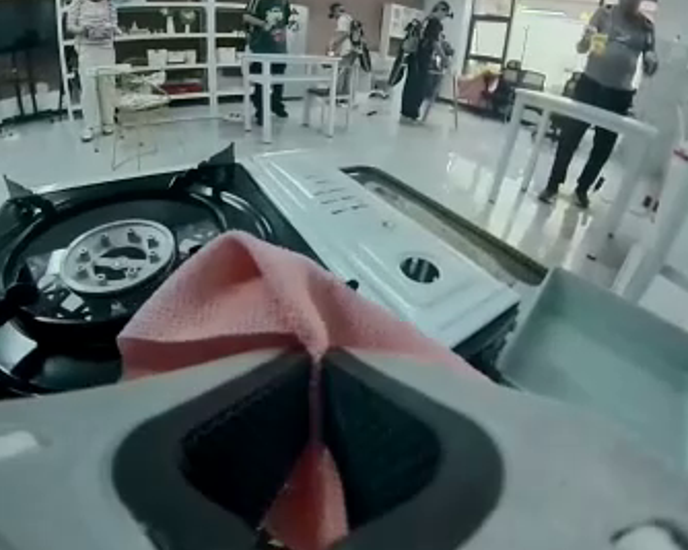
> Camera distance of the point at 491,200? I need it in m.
Depth: 2.02 m.
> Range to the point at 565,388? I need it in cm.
I'd say 22 cm.
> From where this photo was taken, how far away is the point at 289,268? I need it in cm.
The camera is 12 cm from the point at 289,268.
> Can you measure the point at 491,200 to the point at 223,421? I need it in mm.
That's roughly 2275 mm.
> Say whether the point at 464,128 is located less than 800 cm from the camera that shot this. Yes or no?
yes
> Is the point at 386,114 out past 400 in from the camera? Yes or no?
no
